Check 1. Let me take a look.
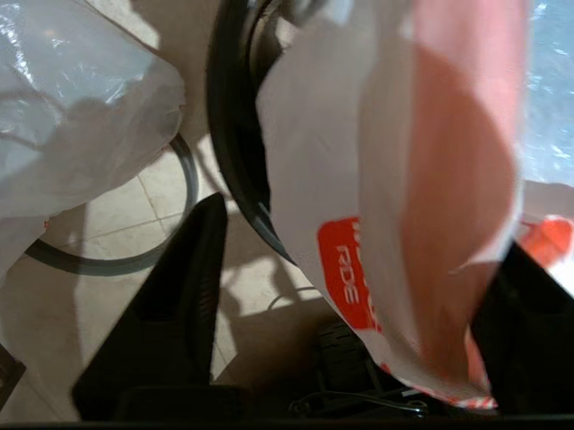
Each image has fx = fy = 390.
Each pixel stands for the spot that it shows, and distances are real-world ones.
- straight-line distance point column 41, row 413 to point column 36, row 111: 572 mm.
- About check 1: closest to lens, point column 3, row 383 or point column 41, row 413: Point column 3, row 383.
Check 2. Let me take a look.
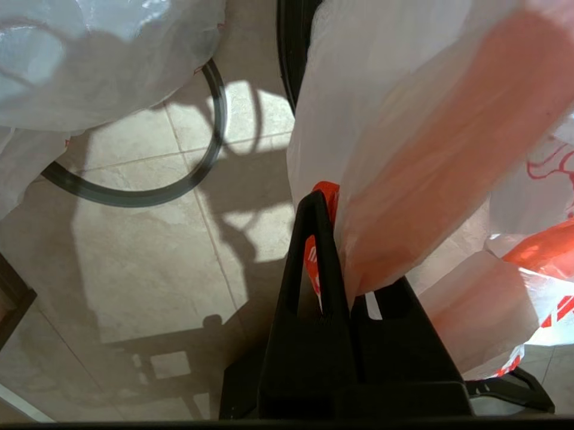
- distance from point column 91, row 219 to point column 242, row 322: 302 mm.
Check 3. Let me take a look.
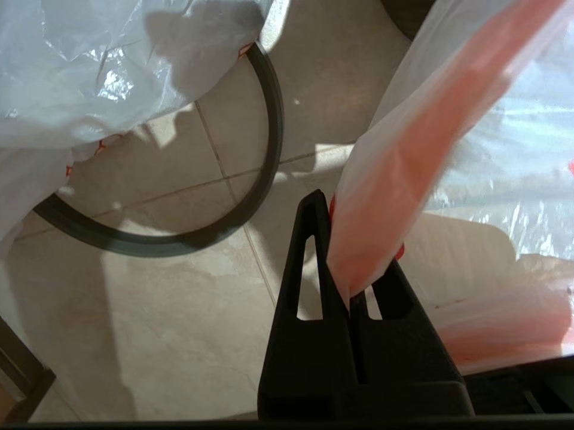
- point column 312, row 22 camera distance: 331 mm.
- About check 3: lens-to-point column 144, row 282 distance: 435 mm.
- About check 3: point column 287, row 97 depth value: 355 mm.
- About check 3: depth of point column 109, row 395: 511 mm.
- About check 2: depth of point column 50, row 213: 552 mm.
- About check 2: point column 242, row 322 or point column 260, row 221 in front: Point column 260, row 221.
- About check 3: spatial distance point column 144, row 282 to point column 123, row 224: 73 mm.
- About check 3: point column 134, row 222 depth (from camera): 403 mm.
